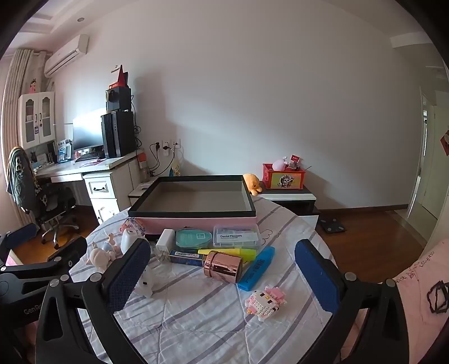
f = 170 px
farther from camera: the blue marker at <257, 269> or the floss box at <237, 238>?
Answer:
The floss box.
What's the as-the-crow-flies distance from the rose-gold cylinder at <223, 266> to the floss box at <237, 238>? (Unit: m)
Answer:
Just about 0.078 m.
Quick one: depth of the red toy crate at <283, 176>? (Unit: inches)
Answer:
Maybe 52.1 in.
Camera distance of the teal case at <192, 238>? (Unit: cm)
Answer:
It's roughly 31.5 cm from the lens.
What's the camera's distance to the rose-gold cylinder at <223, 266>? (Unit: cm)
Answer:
23.9 cm.
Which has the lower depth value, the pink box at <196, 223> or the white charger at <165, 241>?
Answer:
It looks like the white charger is nearer.
